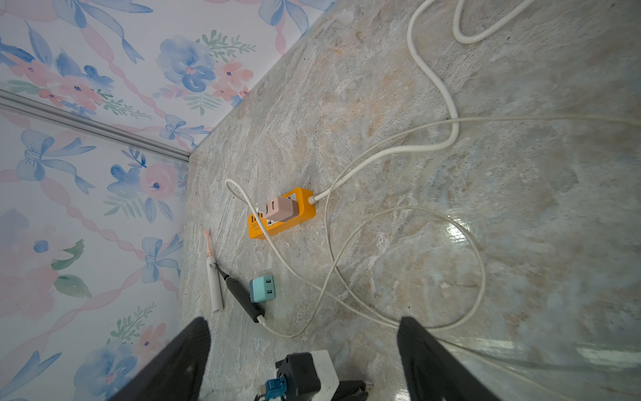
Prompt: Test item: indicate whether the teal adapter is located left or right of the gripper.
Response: left

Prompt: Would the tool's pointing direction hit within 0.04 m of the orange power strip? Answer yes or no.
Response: no

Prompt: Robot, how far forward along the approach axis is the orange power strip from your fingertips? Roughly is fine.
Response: 0.29 m

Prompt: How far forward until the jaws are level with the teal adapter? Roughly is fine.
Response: 0.25 m

